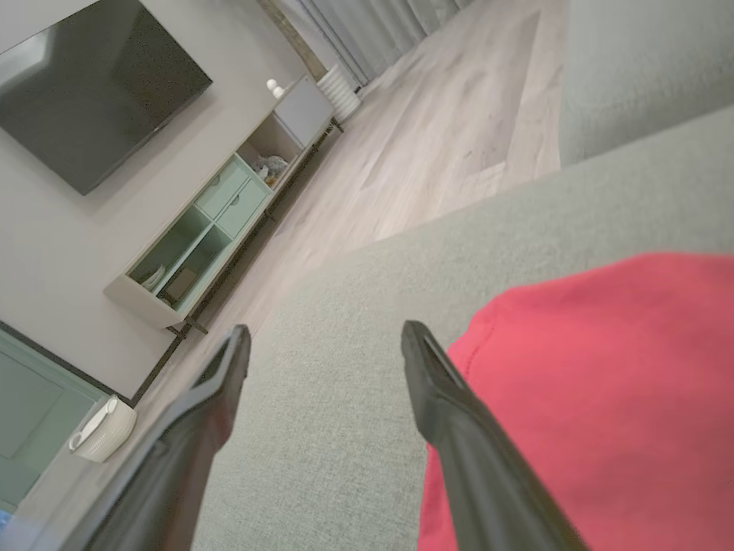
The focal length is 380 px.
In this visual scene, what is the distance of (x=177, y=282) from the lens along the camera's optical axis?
197.0 cm

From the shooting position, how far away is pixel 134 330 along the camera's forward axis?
1911 millimetres

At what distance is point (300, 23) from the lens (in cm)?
340.0

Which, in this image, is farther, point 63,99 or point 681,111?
point 63,99

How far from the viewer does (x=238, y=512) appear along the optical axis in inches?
9.85

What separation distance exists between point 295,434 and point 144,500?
0.228m

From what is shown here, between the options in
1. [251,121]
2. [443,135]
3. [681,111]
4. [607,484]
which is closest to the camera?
[607,484]

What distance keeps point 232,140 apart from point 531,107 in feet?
6.569

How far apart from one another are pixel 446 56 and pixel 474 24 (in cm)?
30.0

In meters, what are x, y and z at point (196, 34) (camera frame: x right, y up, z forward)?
(-1.175, 1.661, 2.569)

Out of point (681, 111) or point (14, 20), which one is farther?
point (14, 20)

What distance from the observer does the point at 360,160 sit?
2.129m

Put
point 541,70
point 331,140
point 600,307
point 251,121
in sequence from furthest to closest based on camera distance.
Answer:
1. point 331,140
2. point 251,121
3. point 541,70
4. point 600,307

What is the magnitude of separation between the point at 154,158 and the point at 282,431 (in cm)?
238.3

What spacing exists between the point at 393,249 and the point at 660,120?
0.255 metres

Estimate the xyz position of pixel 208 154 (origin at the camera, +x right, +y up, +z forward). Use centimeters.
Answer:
(-104.3, 80.0, 243.4)

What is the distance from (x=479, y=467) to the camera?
64 millimetres

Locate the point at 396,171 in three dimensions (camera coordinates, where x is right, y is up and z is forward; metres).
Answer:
(0.120, 0.440, 1.665)

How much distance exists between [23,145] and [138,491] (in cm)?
235.8

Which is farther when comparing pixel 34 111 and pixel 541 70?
pixel 34 111

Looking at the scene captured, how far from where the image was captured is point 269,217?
107.28 inches

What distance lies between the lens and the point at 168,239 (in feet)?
6.566

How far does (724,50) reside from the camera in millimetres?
330
